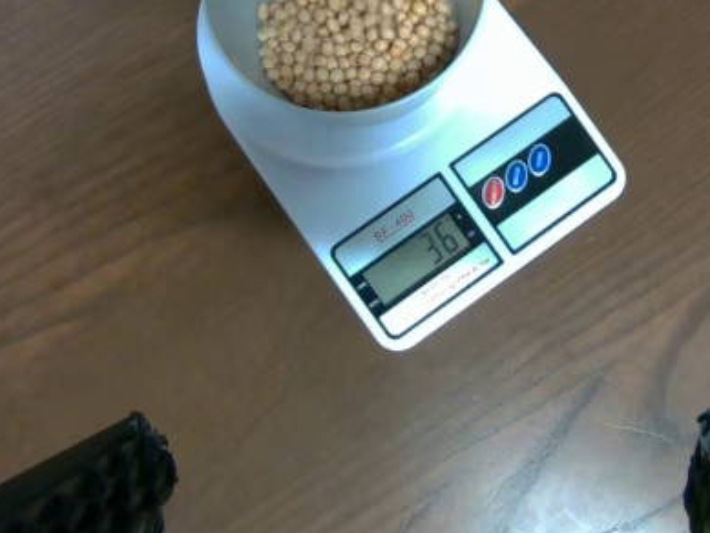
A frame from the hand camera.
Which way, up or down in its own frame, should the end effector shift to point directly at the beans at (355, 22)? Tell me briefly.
Move up.

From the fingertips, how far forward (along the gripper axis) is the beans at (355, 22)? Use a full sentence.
The axial distance from the jaws to the beans at (355, 22) is 0.226 metres.

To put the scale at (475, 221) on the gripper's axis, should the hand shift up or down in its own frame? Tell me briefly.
You'd move down.

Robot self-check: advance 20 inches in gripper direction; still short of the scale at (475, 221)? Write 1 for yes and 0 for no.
0

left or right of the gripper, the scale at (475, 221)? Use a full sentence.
Relative to my fingers, the scale at (475, 221) is on my right.

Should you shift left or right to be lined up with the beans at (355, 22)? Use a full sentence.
To line up with the beans at (355, 22), the gripper must shift left.

